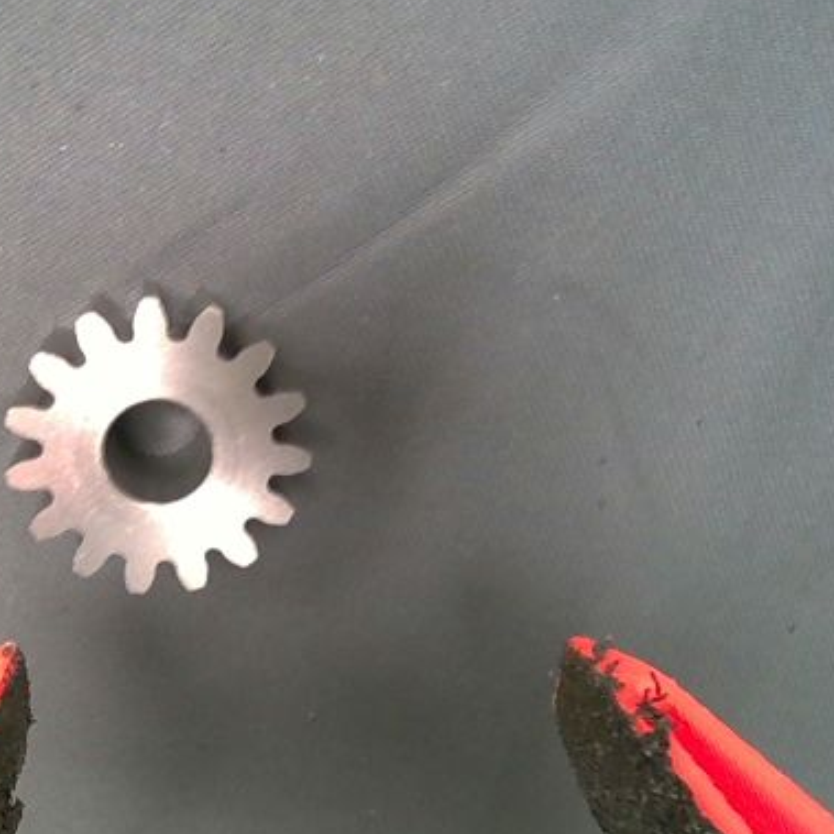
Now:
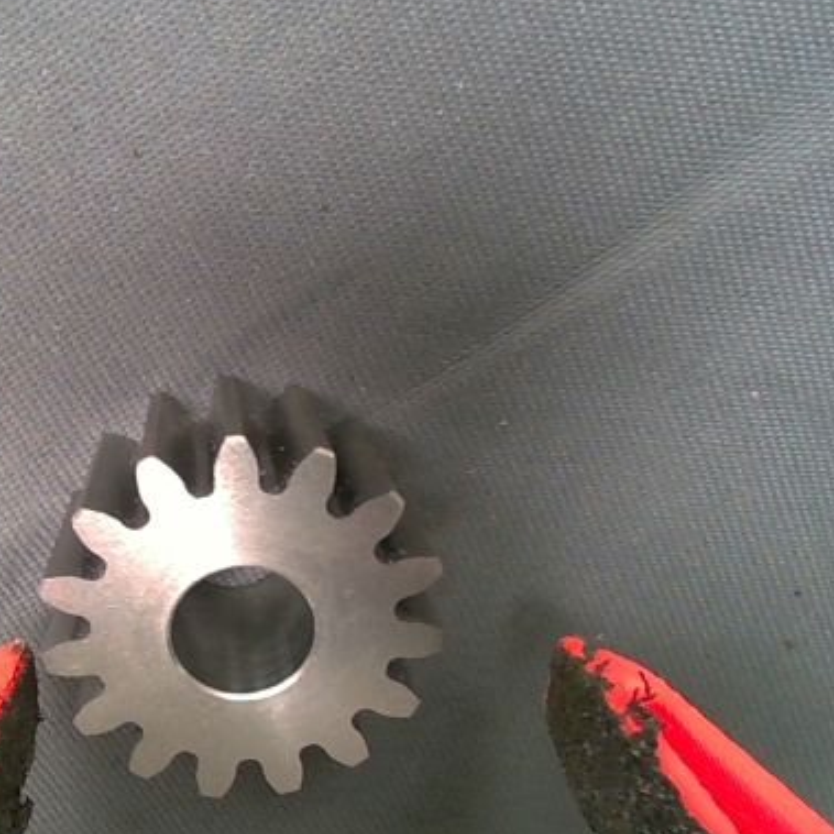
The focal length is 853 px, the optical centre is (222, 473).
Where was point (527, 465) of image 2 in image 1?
[386, 353]
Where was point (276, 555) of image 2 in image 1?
[181, 389]
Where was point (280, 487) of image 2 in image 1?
[183, 337]
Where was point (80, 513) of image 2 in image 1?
[35, 356]
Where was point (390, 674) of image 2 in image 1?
[270, 488]
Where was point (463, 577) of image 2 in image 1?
[341, 446]
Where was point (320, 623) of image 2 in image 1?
[216, 445]
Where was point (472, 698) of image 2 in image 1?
[353, 550]
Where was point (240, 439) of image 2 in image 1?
[154, 301]
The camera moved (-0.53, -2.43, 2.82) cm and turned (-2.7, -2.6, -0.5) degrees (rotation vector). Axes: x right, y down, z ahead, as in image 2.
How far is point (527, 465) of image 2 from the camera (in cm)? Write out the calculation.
Same point in image 1: (386, 353)
Lens distortion: small
Corrected for the turn = (386, 353) rotated by (2.7, 2.6, 0.5) degrees = (429, 312)
Parallax in y = 312 - 465 = -153 px
Pixels from centre = 312 - 473 = -161 px
Depth = (focal length * move down - pixels from centre * move ahead) / parallax = (853 * (-2.43) - (-161) * 2.82) / (-153) = (-2072.79 - (-454.02)) / (-153) = -1618.77 / (-153) = 10.6 cm
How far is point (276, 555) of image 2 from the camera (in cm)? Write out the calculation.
Same point in image 1: (181, 389)
Lens distortion: small
Corrected for the turn = (181, 389) rotated by (2.7, 2.6, 0.5) degrees = (221, 348)
Parallax in y = 348 - 555 = -207 px
Pixels from centre = 348 - 473 = -125 px
Depth = (focal length * move down - pixels from centre * move ahead) / parallax = (853 * (-2.43) - (-125) * 2.82) / (-207) = (-2072.79 - (-352.5)) / (-207) = -1720.29 / (-207) = 8.3 cm
